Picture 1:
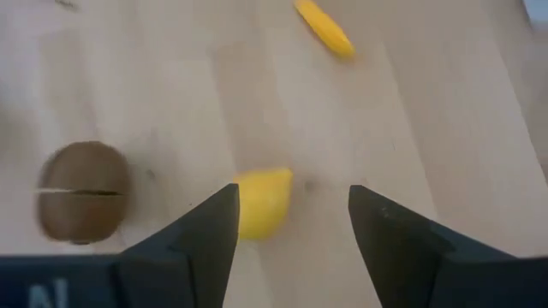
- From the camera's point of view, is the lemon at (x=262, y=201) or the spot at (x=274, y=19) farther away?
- The spot at (x=274, y=19)
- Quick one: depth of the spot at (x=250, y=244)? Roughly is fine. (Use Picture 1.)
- 21 cm
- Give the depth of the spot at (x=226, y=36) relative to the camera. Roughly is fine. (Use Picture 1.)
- 23 cm
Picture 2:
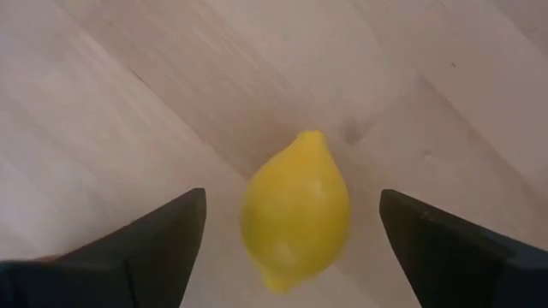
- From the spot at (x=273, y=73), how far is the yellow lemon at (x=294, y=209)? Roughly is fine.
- 7 cm
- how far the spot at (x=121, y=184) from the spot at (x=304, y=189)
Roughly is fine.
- 10 cm
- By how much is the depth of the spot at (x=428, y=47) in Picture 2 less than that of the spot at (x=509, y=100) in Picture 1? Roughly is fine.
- 10 cm
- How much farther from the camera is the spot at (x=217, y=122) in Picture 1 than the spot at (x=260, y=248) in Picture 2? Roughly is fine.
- 12 cm
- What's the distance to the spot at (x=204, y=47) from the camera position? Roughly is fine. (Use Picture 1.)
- 23 cm
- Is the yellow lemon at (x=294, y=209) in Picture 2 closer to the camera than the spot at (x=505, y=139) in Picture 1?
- Yes
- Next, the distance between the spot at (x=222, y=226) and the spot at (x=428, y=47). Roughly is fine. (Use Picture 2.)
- 14 cm
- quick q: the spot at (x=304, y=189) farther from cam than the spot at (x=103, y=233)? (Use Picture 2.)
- No
